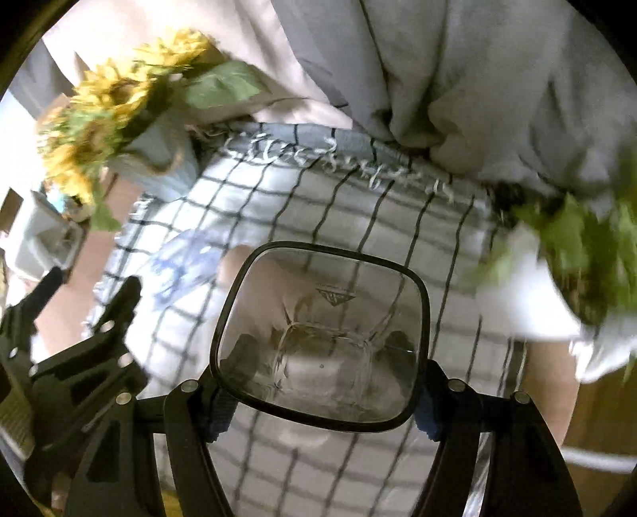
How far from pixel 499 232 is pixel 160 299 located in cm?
51.8

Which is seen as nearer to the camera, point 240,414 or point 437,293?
point 240,414

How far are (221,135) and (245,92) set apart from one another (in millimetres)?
166

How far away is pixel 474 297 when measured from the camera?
0.298 m

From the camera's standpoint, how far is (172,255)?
1.098ft

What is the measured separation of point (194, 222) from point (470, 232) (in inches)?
16.97

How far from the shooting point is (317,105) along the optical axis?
12.60 inches

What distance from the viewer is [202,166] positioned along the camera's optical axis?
0.385 metres

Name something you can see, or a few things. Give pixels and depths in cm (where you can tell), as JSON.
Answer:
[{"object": "clear square cup", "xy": [321, 338]}, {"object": "plastic bottle", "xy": [183, 259], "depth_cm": 32.8}, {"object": "checked cloth", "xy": [358, 207], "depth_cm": 34.2}]

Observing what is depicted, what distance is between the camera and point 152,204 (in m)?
0.371

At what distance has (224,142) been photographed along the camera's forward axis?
1.179 ft

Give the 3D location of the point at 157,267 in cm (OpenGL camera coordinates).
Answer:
(-26.3, 0.9, -33.1)

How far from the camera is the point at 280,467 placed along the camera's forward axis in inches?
9.44

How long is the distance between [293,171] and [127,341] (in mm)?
388

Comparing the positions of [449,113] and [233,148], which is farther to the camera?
[233,148]

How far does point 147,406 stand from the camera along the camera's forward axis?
64 mm

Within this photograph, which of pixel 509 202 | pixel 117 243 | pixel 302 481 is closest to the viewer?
pixel 302 481

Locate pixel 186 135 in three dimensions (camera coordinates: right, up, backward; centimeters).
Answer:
(-18.5, 18.8, -25.9)
